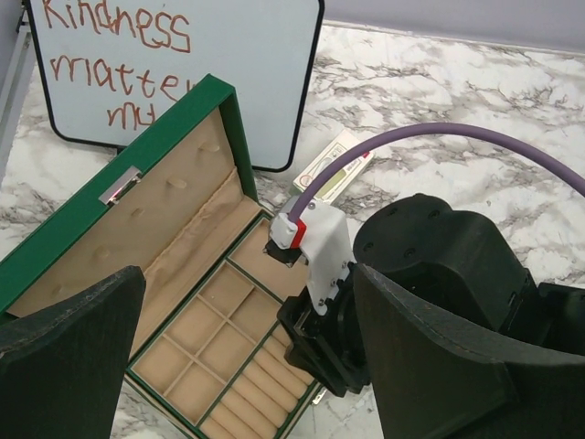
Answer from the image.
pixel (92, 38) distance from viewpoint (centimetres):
40.4
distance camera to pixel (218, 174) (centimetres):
38.2
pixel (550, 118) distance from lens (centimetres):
64.6
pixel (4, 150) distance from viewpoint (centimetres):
48.3
